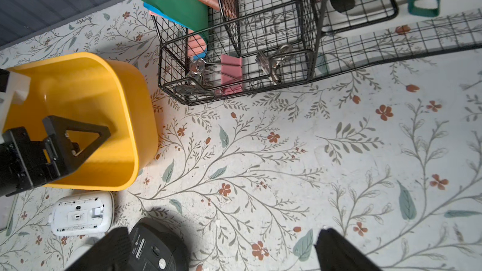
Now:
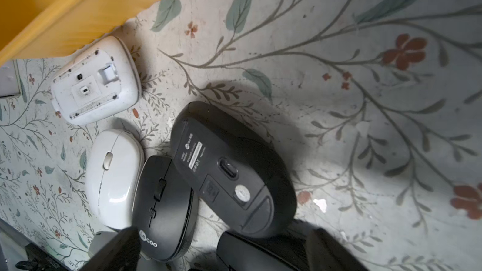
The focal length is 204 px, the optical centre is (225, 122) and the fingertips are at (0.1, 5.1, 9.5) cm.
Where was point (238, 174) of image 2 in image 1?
[160, 253]
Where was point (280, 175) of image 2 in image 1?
[180, 250]
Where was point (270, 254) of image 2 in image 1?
out of view
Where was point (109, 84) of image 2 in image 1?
[95, 218]
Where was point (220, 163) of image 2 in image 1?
[153, 249]
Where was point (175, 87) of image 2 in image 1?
[134, 212]
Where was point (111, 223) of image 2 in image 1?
out of view
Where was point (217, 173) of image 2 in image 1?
[150, 256]
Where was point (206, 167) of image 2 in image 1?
[145, 253]
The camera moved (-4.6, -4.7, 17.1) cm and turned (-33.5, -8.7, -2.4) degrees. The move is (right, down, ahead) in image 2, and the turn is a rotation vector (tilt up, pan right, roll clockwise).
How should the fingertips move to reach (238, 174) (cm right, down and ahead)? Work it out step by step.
Match in image 1: (160, 253)
Lens distortion: small, but non-square pixels can throw off triangulation
Depth ~ 12.3 cm
Right of the camera ~ 0.8 cm
Down from the camera ~ 2.9 cm
Offset = (right, down, depth) - fingertips = (0.8, 2.9, 12.3) - (0.1, 5.1, 9.5) = (0.7, -2.2, 2.8) cm
Would the fingertips close on that exact spot? no
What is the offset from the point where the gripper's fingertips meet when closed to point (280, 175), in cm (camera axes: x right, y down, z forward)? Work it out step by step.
Match in image 1: (180, 250)
Lens distortion: small
With the camera's turn undone = (180, 250) rotated by (33.5, 8.7, 2.4) degrees = (215, 115)
Parallax in x = 215 - 280 = -65 px
Pixels from centre = 215 - 225 = -10 px
Depth = (focal length * move right - pixels from centre * move ahead) / parallax = (204 * (-4.6) - (-10) * 17.1) / (-65) = (-938.4 - (-171)) / (-65) = -767.4 / (-65) = 11.8 cm
Right of the camera ~ 3.2 cm
Down from the camera ~ 2.9 cm
Offset = (right, down, depth) - fingertips = (3.2, 2.9, 11.8) - (0.1, 5.1, 9.5) = (3.1, -2.2, 2.3) cm
Would the fingertips close on that exact spot? no
